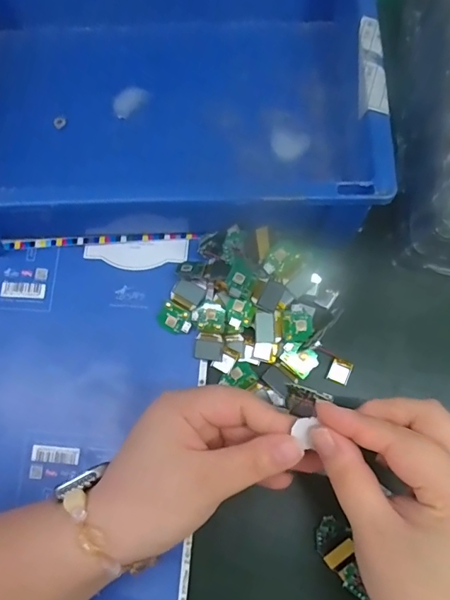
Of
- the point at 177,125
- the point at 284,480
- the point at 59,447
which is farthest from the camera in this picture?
the point at 177,125

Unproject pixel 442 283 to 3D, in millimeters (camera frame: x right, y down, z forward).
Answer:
(157, -10, 334)

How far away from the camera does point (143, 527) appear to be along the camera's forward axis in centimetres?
21.7

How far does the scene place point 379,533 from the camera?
20.3 cm

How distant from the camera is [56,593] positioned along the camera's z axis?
0.725ft

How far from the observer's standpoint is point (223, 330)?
31.4 centimetres

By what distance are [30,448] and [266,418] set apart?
179mm

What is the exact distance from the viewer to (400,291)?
0.33 metres

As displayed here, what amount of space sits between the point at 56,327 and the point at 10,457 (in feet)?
0.31

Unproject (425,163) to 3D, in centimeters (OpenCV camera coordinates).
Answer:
(13.3, -8.9, 31.6)

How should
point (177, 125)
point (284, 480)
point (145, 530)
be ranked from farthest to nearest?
point (177, 125), point (284, 480), point (145, 530)

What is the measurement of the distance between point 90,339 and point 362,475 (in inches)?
8.11

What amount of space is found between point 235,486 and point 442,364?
0.18 m

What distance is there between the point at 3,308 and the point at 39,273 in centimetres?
3.7

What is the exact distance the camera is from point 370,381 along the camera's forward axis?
316 millimetres

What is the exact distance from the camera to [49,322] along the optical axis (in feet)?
1.09

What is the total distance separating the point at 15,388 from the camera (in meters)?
0.32

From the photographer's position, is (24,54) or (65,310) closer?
(65,310)

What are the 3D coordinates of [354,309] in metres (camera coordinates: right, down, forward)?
(0.094, 0.008, 0.332)

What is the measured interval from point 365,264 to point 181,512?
218mm

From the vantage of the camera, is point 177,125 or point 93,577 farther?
point 177,125

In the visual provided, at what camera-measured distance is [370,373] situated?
318 mm

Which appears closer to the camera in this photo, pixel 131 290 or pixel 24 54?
pixel 131 290
